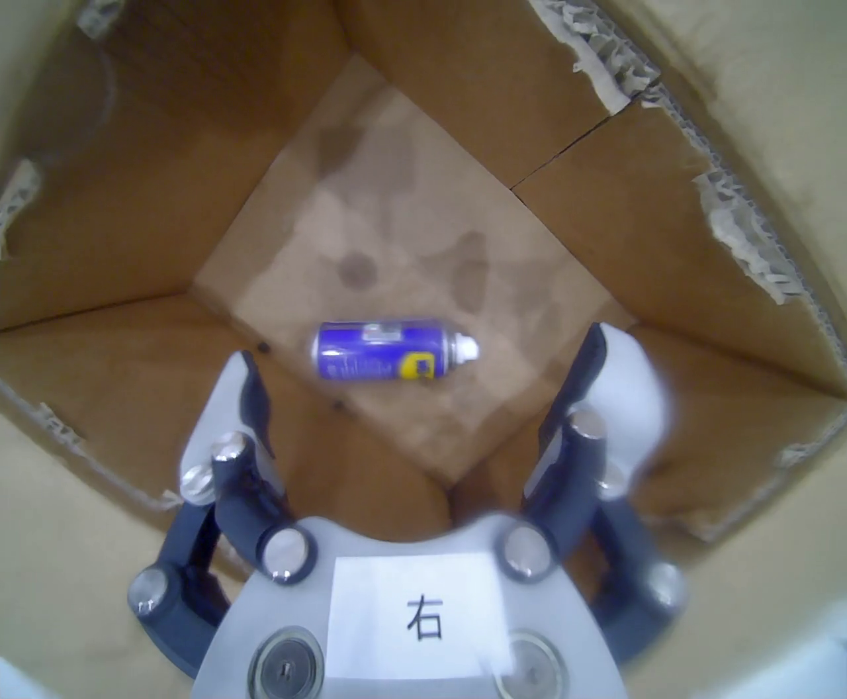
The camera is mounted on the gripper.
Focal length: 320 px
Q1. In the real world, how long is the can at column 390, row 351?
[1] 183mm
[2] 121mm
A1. [2]

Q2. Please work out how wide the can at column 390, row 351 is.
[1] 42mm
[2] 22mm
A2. [1]

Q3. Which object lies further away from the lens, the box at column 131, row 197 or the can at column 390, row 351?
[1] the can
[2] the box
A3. [1]

